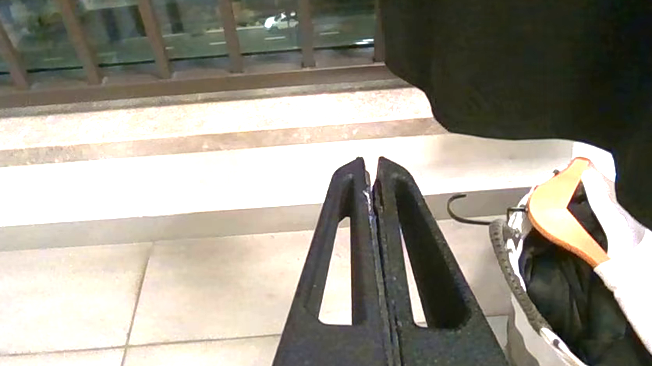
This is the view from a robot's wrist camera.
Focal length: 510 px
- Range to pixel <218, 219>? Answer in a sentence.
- From the look of it, pixel <218, 219> is 101.5 cm from the camera.
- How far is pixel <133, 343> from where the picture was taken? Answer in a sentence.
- Relative to the camera, pixel <133, 343> sits at a depth of 88.4 cm.
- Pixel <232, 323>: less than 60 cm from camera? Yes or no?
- No.
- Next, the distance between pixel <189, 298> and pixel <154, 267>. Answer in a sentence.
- The segment joining pixel <189, 298> and pixel <154, 267> has a length of 11.0 cm.
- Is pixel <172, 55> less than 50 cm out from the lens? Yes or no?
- No.
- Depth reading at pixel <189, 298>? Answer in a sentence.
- Pixel <189, 298> sits 94.3 cm from the camera.
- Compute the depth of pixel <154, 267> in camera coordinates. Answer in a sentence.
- The camera sees pixel <154, 267> at a depth of 99.6 cm.
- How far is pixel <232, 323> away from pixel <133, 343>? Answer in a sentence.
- The estimated distance from pixel <133, 343> to pixel <232, 323> is 17.2 cm.
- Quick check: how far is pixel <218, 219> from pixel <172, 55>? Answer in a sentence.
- The segment joining pixel <218, 219> and pixel <172, 55> has a length of 32.2 cm.
